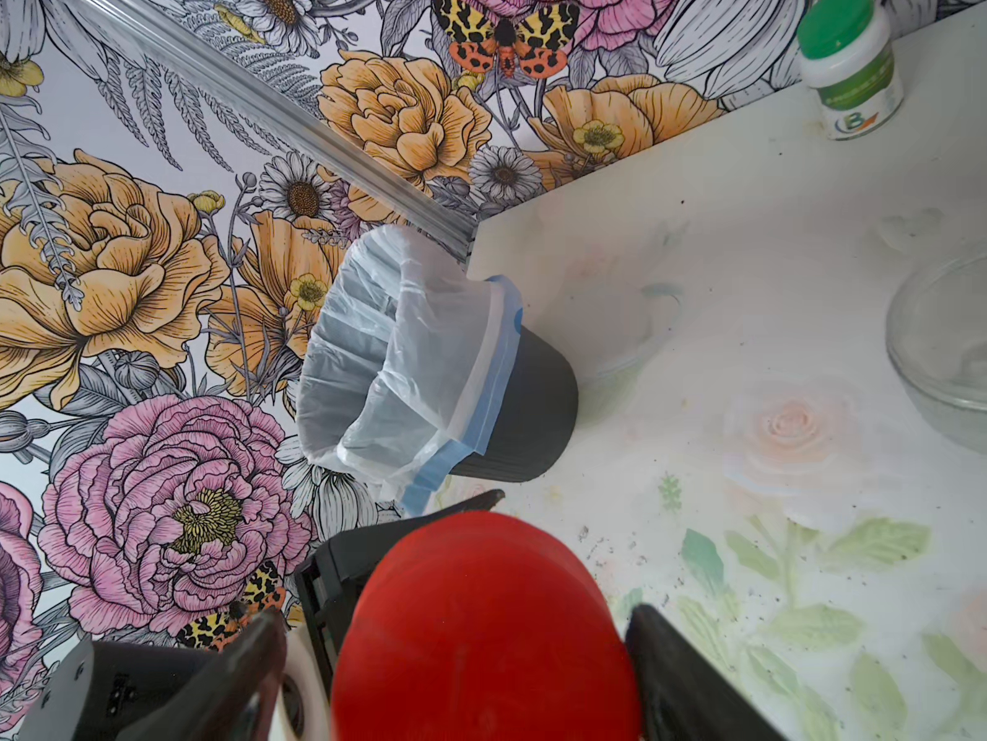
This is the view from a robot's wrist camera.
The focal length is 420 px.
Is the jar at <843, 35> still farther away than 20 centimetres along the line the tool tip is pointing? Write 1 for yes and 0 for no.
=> 1
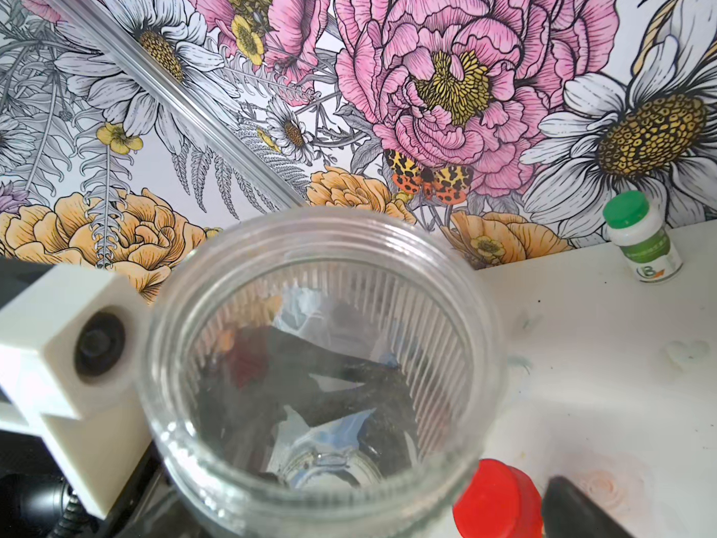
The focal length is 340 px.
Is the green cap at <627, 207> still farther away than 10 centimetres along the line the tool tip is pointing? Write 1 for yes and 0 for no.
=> 1
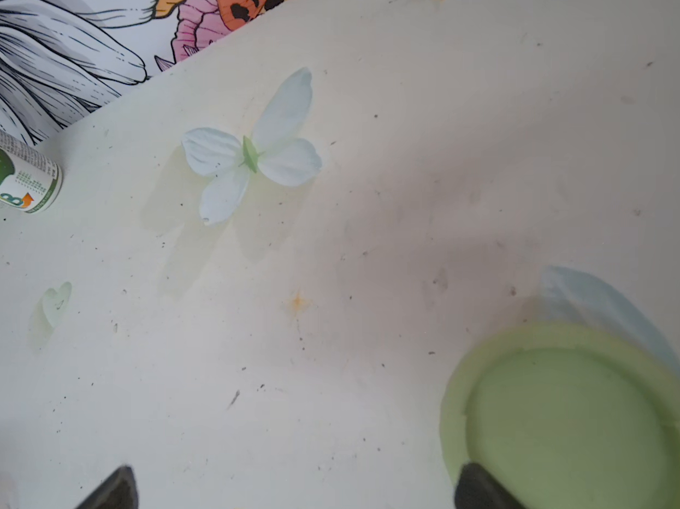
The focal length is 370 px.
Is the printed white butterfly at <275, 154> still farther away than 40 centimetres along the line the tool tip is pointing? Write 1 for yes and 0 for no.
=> 0
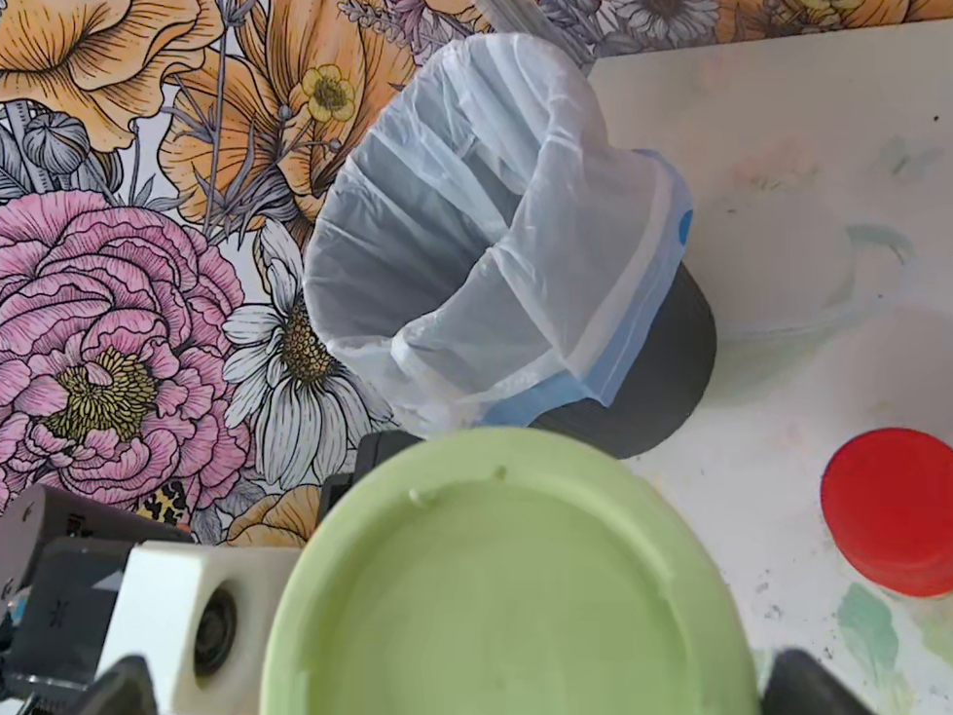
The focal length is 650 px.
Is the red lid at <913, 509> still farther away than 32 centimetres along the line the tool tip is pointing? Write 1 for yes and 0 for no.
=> 0
